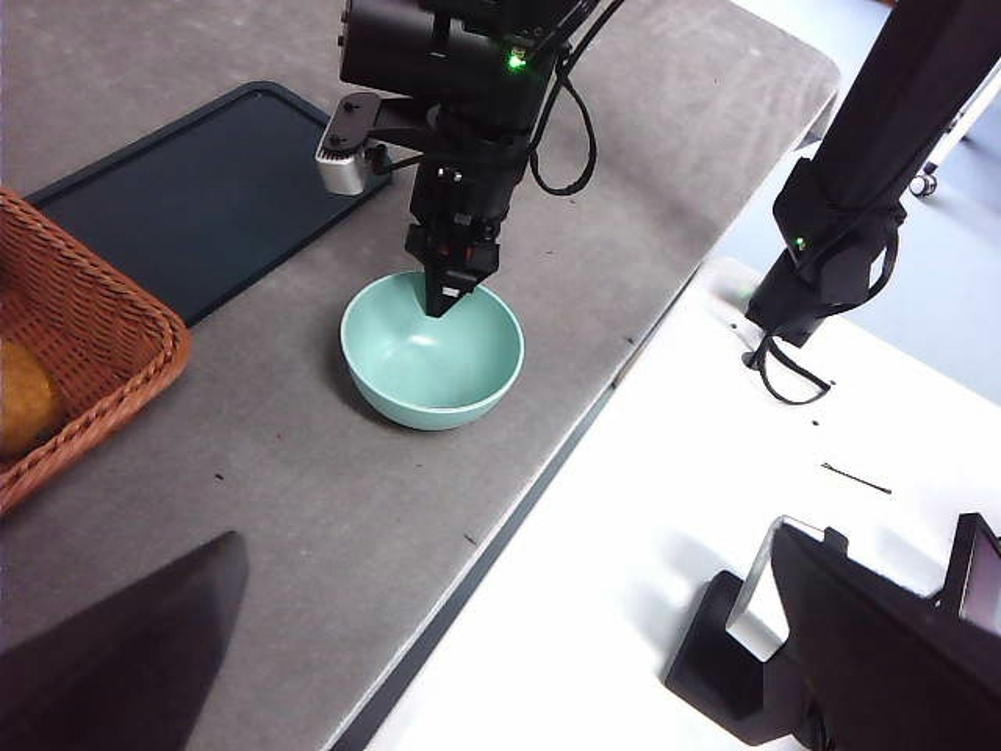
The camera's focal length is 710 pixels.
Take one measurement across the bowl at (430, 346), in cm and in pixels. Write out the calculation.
Actual span ≈ 12.0 cm
Opposite edges: (339, 329), (517, 376)
Apparent span = √((517 - 339)² + (376 - 329)²) = 184 px
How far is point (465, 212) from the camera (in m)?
0.435
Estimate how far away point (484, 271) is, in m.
0.471
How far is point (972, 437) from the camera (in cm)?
58.4
